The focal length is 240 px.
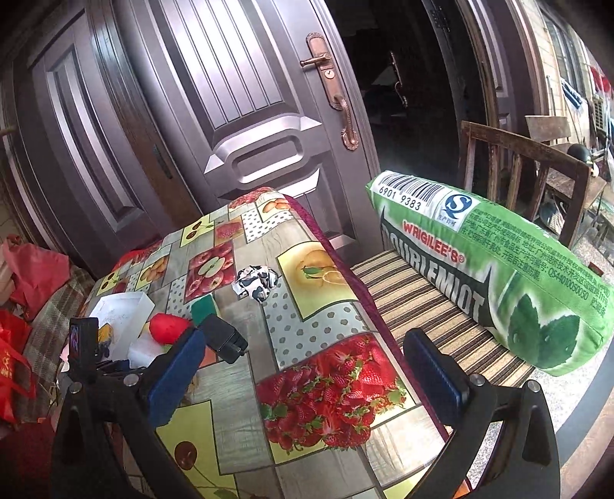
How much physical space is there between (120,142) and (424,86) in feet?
6.150

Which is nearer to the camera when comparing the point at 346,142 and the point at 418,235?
the point at 418,235

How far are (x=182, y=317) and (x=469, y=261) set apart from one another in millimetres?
533

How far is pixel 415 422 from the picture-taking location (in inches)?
6.35

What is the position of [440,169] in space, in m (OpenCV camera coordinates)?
(1.095, -0.729, 1.578)

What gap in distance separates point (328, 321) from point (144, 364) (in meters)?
0.291

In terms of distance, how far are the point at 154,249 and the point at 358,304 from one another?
694 mm

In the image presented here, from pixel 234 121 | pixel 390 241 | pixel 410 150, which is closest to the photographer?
pixel 390 241

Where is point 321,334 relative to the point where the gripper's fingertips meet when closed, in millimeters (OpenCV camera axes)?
(20, 53, 144)

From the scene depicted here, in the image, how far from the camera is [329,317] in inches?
11.35

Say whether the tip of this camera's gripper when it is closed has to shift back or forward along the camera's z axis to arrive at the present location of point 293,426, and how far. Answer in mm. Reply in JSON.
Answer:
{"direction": "forward", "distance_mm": 67}

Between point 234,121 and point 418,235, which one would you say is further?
point 234,121

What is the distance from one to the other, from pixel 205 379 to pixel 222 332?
0.077m

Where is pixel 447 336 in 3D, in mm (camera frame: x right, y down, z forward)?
(274, 146, 375)

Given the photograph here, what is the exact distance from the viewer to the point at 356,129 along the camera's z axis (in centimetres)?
88.9

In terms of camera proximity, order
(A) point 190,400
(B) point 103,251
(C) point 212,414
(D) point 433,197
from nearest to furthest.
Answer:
(C) point 212,414 < (A) point 190,400 < (D) point 433,197 < (B) point 103,251

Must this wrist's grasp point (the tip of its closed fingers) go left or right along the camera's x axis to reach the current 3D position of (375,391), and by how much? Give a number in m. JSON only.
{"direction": "right", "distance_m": 0.068}

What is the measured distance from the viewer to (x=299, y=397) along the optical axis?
0.220 metres

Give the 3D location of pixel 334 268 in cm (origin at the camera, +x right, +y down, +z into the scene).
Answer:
(4.7, 1.4, 37.0)

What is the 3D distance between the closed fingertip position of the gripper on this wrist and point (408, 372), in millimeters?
165

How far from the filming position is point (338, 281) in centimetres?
34.2

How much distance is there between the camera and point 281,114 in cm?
81.8

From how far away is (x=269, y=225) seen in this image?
21.03 inches

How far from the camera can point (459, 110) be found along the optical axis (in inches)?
39.94

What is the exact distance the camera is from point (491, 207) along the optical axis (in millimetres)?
330

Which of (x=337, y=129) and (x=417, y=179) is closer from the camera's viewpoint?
(x=417, y=179)

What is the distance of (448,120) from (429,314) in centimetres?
146.5
